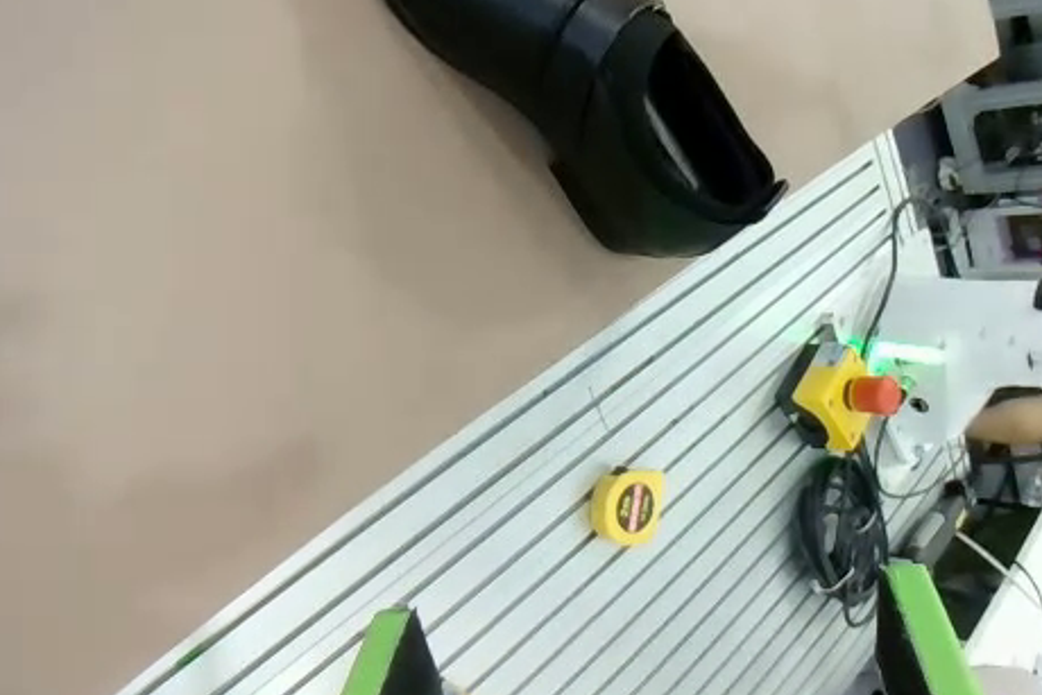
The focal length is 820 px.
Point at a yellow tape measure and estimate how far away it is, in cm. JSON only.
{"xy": [628, 501], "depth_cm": 63.7}
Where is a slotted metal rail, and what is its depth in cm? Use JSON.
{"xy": [685, 433], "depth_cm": 70.2}
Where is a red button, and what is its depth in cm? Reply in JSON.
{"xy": [886, 397], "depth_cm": 73.6}
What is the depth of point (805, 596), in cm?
84.1
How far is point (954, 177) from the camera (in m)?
2.588
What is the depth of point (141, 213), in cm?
27.8
